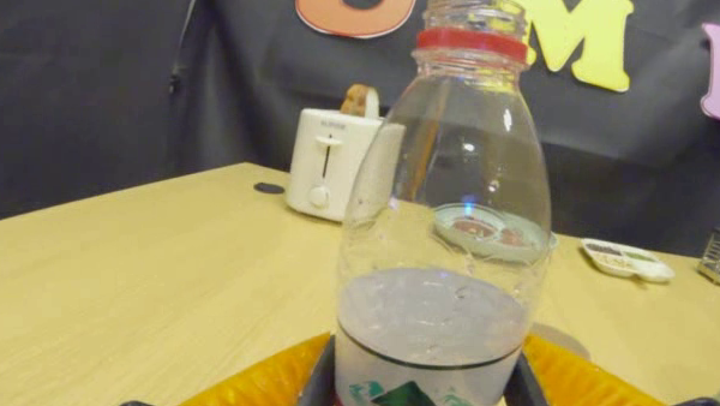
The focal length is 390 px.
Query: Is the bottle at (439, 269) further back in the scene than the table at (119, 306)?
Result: no
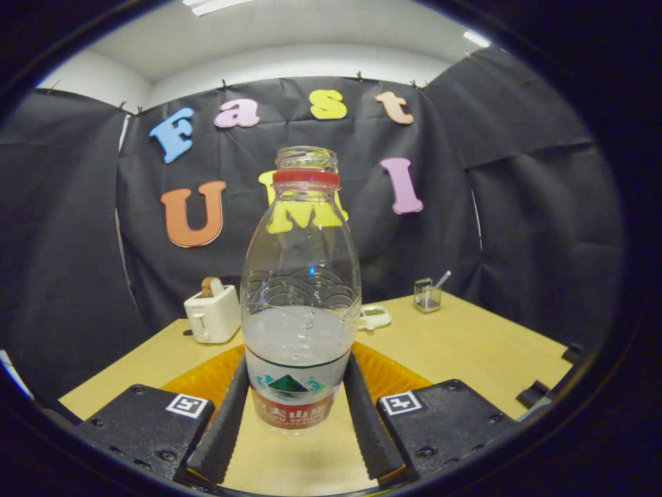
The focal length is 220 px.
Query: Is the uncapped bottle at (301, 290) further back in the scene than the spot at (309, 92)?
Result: no
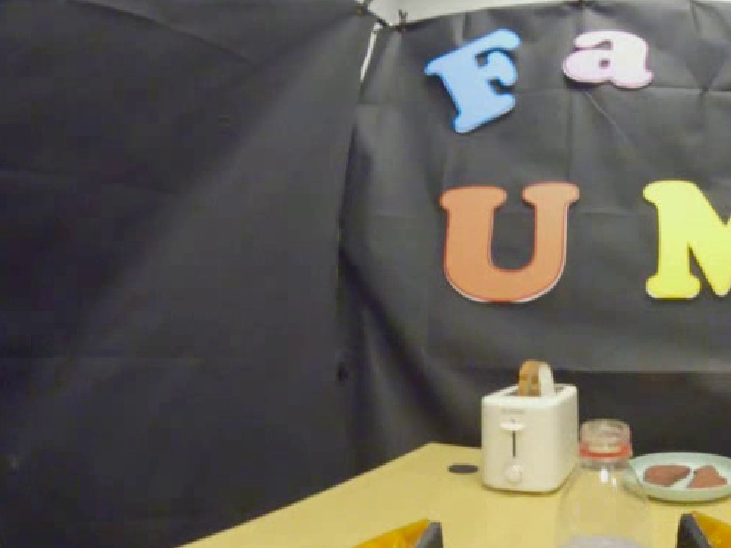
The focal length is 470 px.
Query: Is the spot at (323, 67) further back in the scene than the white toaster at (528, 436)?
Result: yes
